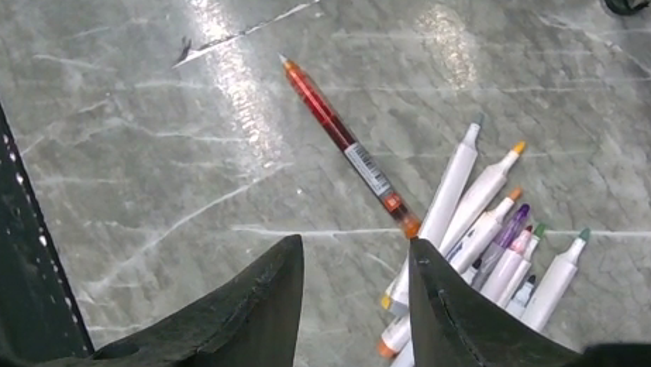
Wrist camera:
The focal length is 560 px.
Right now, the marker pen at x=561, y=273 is 17 cm from the gripper tips.
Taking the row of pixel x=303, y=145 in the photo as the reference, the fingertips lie below it.
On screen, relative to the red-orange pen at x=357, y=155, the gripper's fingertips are lower.
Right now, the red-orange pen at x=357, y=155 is 15 cm from the gripper tips.
